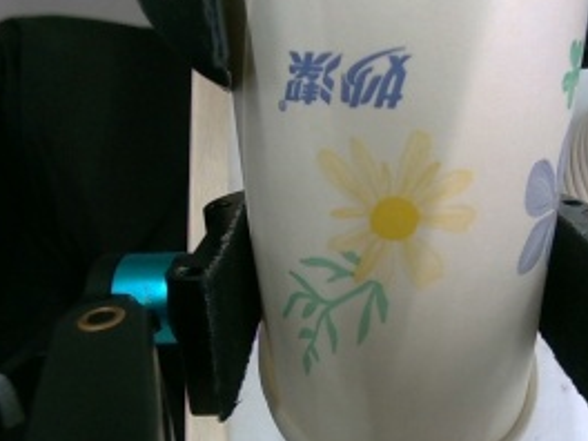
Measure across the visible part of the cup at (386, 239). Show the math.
True span ≈ 5.3 cm
Edge pixels: (252, 239), (549, 239)
Span in the image = 549 - 252 = 297 px
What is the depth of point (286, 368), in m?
0.095
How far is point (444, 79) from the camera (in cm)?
6.5
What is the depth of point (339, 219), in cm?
7.5
